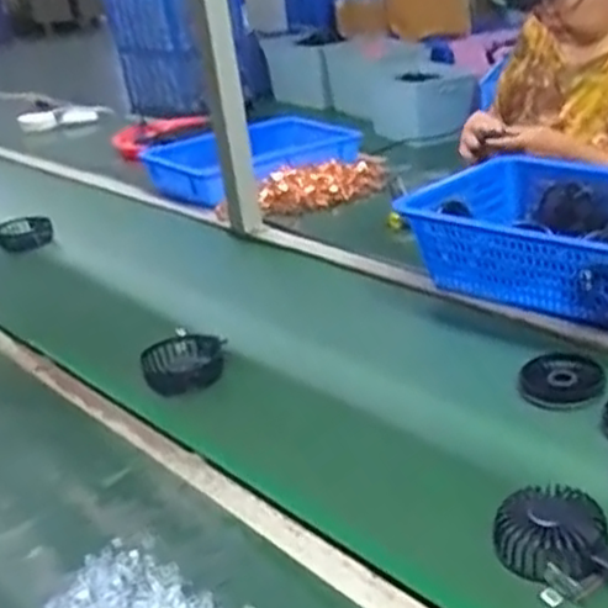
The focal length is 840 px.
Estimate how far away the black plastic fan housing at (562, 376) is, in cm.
86.8
